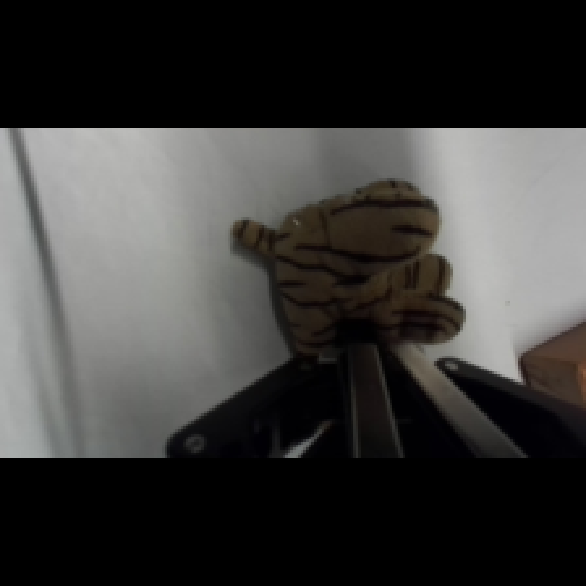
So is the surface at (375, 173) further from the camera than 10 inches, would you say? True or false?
False
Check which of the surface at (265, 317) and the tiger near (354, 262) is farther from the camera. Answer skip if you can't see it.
The more distant is the surface at (265, 317).
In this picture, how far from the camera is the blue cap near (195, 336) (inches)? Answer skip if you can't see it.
skip
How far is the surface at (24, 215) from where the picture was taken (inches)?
It's about 6.2 inches away.
